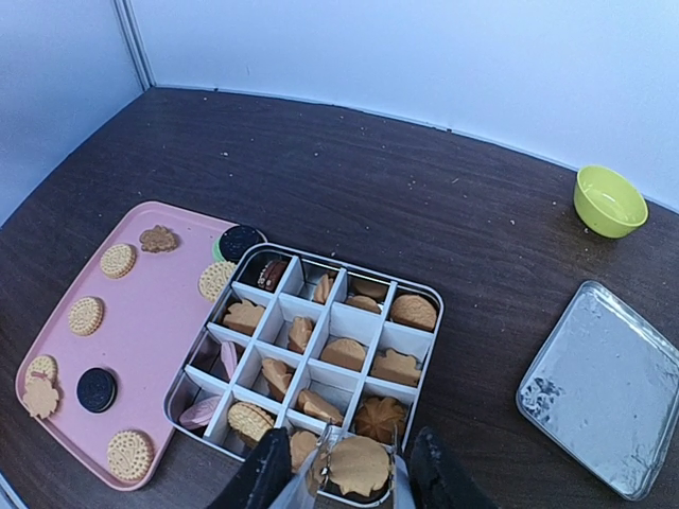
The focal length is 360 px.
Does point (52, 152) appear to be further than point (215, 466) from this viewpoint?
Yes

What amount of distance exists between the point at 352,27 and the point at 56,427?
0.66 meters

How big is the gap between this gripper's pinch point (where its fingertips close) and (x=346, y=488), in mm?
148

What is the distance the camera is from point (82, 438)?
25.2 cm

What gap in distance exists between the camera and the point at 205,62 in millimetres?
633

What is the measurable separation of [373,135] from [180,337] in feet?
1.27

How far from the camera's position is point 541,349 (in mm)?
299

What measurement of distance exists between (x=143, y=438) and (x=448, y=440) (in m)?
0.27

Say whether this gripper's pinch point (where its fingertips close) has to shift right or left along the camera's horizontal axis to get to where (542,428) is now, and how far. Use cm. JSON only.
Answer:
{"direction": "right", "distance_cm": 17.1}

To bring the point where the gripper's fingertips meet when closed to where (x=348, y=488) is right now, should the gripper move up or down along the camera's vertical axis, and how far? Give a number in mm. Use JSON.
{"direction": "down", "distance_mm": 100}

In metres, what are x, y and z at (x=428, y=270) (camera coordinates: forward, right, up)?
(0.373, 0.088, -0.020)

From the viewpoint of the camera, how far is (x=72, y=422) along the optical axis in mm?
261

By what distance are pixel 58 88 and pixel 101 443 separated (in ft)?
2.18

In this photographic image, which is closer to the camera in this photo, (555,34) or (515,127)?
(555,34)

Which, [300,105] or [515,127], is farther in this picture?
[300,105]

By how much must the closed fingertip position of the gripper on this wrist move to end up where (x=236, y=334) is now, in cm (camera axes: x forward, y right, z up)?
(18.5, -9.0, -1.2)

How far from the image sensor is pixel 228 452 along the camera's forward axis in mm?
218

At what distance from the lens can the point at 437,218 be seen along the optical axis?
0.42 metres

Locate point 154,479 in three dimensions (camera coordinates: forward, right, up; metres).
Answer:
(0.240, -0.167, -0.199)

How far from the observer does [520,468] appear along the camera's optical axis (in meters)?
0.24

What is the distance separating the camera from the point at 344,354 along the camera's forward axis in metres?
0.30

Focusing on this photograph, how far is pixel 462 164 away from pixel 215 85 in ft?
1.75

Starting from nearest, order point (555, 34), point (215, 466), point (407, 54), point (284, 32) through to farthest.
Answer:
1. point (215, 466)
2. point (555, 34)
3. point (407, 54)
4. point (284, 32)

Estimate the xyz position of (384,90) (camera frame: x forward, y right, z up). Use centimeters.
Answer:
(55.7, 6.6, 26.8)

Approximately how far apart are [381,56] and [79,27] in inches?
24.25

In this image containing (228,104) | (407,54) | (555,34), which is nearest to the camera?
(555,34)

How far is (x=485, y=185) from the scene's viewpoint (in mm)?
455
